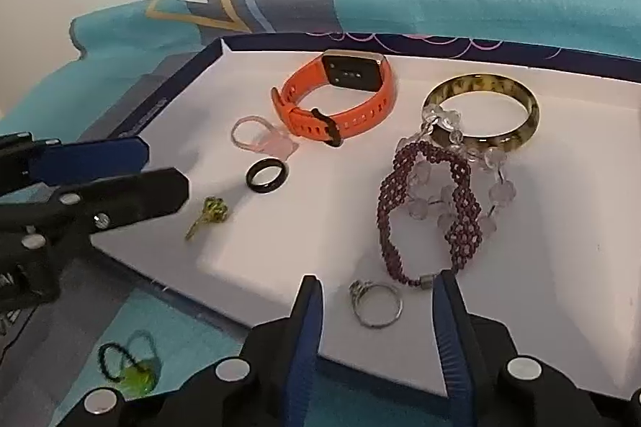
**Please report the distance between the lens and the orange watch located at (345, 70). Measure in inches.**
It's 10.2in away.

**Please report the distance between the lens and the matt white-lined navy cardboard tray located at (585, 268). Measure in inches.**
It's 6.2in away.

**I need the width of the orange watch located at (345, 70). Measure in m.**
It's about 0.067m across.

